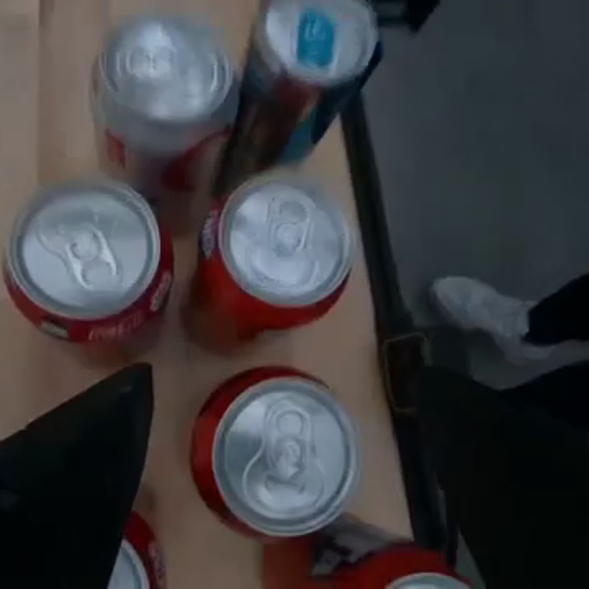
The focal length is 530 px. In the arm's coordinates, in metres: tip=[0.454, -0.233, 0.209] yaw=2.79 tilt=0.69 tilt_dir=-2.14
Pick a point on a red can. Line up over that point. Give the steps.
Red can: at (283, 455)
Spot straight below the gripper: (230, 425)
Gap right in the picture ≈ 0.020 m
Gap up in the picture ≈ -0.010 m
Picture right, in the arm's axes = (cos(yaw), sin(yaw)) = (cos(2.79), sin(2.79)) = (-0.939, 0.344)
Picture up, in the arm's axes = (-sin(yaw), cos(yaw)) = (-0.344, -0.939)
Move = gap right · picture right + gap up · picture up = 0.020 · (-0.939, 0.344) + (-0.010) · (-0.344, -0.939) = (-0.015, 0.016) m
Target = tip + move = (0.454, -0.233) + (-0.015, 0.016) = (0.439, -0.217) m
Distance to move = √((-0.015)² + 0.016²) = 0.022 m
Lined up before moving (within 0.02 m)? 0.022 ≥ 0.02, so no
